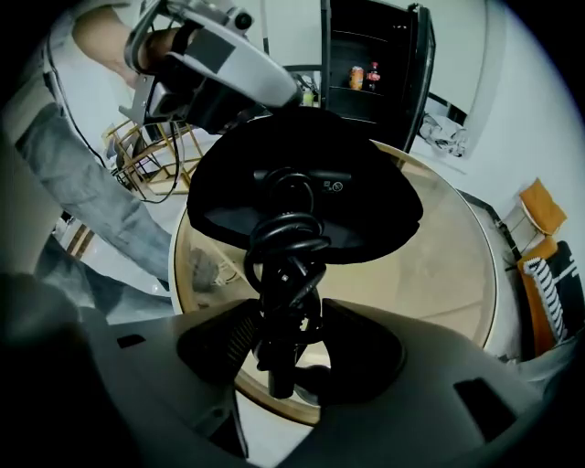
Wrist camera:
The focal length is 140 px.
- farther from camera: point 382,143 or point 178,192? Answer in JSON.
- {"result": "point 178,192"}
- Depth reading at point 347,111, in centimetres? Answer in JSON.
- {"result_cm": 59.9}
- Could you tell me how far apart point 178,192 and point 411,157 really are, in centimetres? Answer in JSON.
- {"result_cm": 149.6}
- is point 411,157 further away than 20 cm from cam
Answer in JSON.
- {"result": true}
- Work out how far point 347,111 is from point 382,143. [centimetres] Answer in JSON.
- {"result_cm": 48.0}
